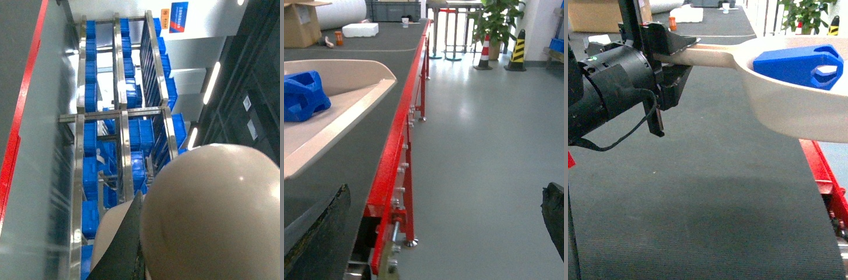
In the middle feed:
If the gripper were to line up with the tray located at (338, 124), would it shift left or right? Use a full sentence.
To reach the tray located at (338, 124), the hand has to go left.
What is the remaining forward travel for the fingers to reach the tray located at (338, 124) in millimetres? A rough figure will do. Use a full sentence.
Along where the gripper points, the separation between its tips and the tray located at (338, 124) is 120 millimetres.
